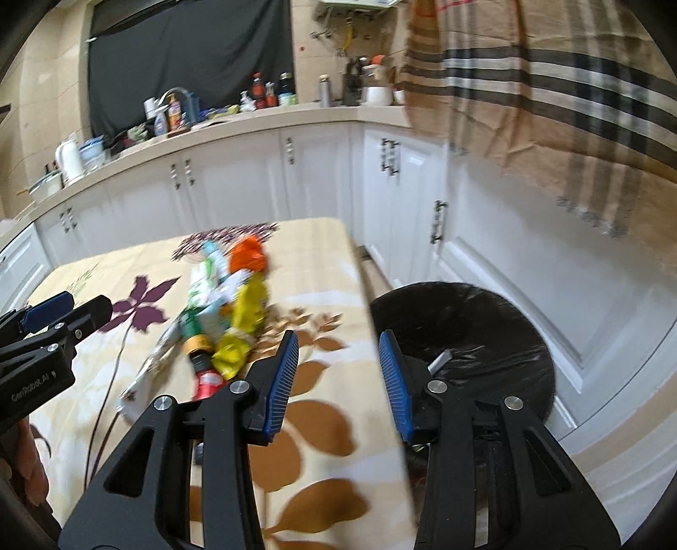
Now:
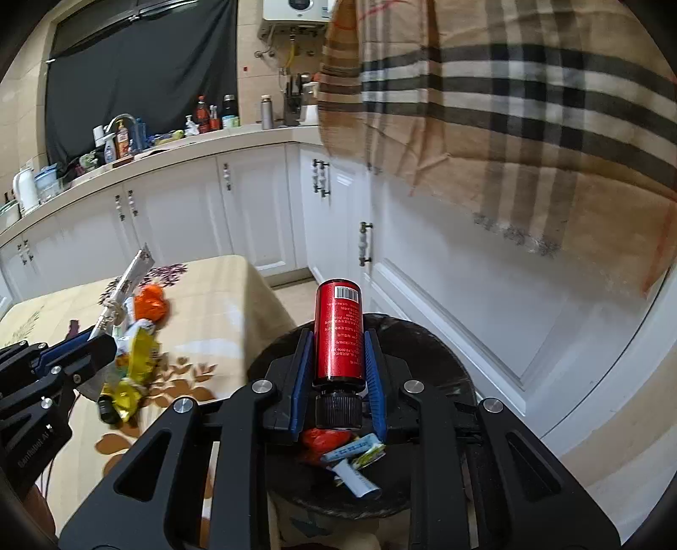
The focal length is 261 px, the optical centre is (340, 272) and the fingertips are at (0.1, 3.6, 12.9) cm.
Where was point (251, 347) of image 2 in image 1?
[366, 301]
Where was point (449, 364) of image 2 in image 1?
[528, 333]
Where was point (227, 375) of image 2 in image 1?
[355, 324]
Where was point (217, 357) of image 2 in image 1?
[339, 307]
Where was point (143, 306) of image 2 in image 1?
[243, 257]
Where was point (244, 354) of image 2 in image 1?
[367, 304]
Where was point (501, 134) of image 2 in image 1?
[583, 131]
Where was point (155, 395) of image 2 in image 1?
[265, 348]
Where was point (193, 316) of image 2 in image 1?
[299, 270]
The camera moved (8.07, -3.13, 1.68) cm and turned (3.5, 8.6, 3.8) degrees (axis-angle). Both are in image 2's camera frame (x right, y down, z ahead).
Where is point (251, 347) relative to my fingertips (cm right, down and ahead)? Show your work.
Same point in image 1: (366, 301)
Lens distortion: too large to triangulate
Estimated depth ≈ 25.1 cm
Right of the camera ≈ -9.1 cm
Down from the camera ≈ 7.8 cm
Offset = (right, down, depth) − fingertips = (-9.1, 7.8, 25.1) − (0.1, 3.6, 12.9) = (-9.2, 4.2, 12.2) cm
Between the fingers? no
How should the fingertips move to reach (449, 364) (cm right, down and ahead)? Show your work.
Same point in image 1: (528, 333)
Lens distortion: too large to triangulate
Estimated depth ≈ 29.5 cm
Right of the camera ≈ 13.8 cm
Down from the camera ≈ 11.6 cm
Offset = (right, down, depth) − fingertips = (13.8, 11.6, 29.5) − (0.1, 3.6, 12.9) = (13.7, 8.0, 16.6) cm
Between the fingers? no
